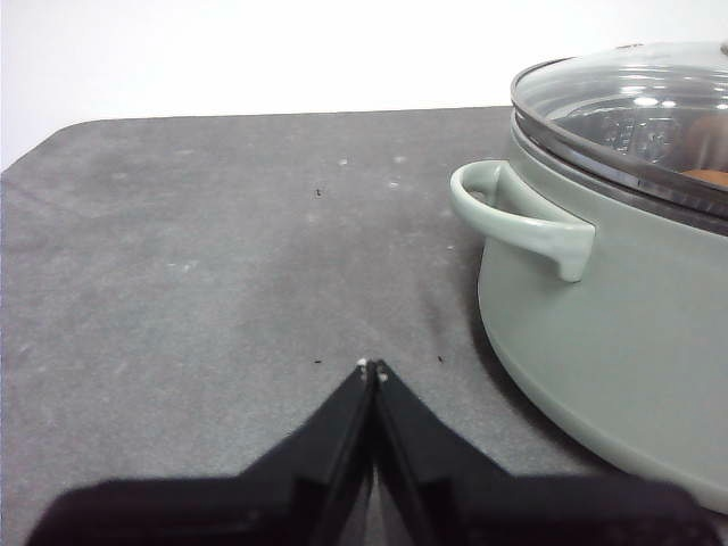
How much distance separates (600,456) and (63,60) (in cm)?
74.0

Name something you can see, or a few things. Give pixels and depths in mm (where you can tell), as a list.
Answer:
- pot [603, 330]: 201 mm
- lid [637, 114]
- potato [711, 175]

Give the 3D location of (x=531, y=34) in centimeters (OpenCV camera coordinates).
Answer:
(21.8, -32.7, 71.0)

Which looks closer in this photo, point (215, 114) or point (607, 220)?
point (607, 220)

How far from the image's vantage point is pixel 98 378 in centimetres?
29.1

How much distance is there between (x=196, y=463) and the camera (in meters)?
0.245

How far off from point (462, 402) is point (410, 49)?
22.30 inches

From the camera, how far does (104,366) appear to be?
0.977 feet

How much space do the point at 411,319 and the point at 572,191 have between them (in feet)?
0.529

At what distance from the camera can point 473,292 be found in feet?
1.187

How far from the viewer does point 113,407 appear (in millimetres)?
273

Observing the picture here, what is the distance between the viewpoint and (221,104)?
2.329ft

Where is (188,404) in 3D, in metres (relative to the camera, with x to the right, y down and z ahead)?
(-0.098, 0.069, 0.275)

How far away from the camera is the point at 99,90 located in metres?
0.680

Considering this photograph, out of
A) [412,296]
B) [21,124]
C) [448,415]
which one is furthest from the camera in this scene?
[21,124]

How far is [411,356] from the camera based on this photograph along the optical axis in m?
0.307

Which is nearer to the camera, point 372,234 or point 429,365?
point 429,365

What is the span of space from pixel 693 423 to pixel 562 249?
7.7 centimetres
